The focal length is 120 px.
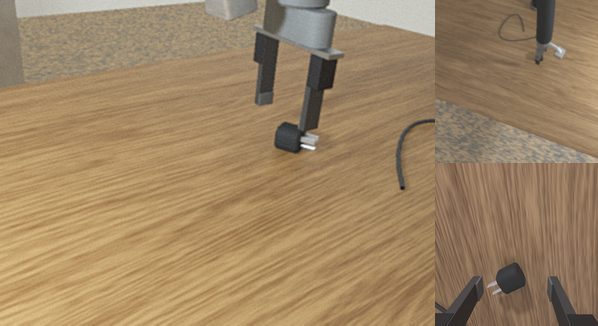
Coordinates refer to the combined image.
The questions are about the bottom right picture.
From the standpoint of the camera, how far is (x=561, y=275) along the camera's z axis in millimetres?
182

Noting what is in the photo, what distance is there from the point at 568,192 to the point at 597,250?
0.092 meters

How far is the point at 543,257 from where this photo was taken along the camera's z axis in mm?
176

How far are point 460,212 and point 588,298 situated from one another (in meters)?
0.235

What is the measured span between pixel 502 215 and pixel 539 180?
0.210 feet

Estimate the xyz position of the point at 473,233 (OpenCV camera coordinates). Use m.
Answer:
(-0.060, -0.015, 0.173)

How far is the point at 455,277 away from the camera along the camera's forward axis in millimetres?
193

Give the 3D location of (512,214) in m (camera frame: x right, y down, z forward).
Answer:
(-0.005, -0.041, 0.163)

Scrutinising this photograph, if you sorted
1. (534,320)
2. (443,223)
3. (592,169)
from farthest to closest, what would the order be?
(534,320), (443,223), (592,169)

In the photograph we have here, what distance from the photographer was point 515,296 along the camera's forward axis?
196 millimetres

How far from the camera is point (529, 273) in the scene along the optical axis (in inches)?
7.24

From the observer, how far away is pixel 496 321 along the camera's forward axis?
8.32 inches

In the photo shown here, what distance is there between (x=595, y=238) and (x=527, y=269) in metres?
0.107

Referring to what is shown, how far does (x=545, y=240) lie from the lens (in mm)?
169

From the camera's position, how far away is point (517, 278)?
152 mm

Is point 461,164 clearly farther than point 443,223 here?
No
